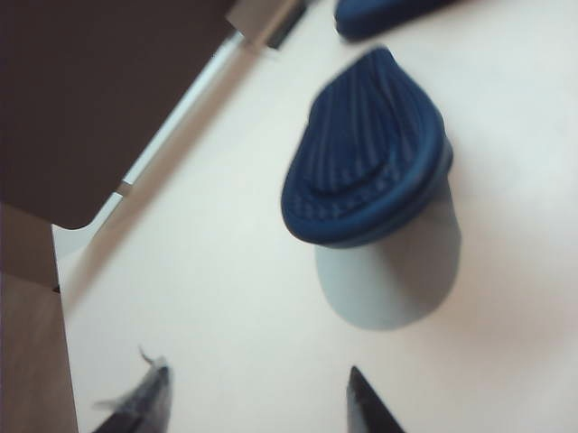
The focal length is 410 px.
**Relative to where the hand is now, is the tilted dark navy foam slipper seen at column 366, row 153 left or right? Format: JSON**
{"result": "right"}

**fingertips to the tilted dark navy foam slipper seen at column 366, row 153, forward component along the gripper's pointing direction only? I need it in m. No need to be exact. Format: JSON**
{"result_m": 0.15}

